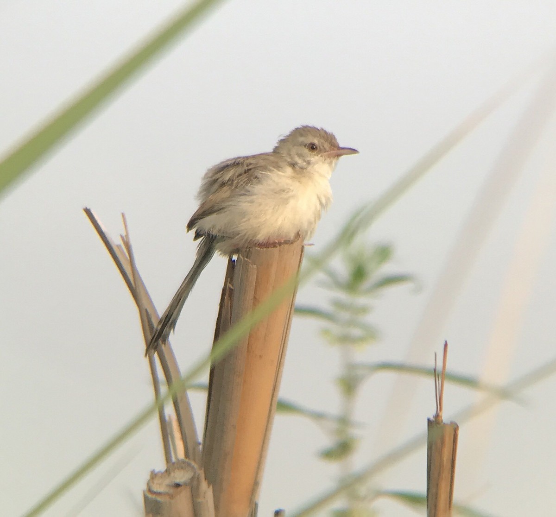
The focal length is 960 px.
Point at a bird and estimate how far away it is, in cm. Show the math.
Location: (258, 205)
Edges: (146, 350), (331, 134)
Size in pixels = sqrt((331 - 146)**2 + (350 - 134)**2) = 284 px
Actual size ~ 11.0 cm
Depth = focal length * actual size / size in pixels = 960 * 11.0 / 284 = 37.2 cm
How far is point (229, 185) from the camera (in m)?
0.38
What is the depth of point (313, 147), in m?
0.42
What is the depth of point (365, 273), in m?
0.33
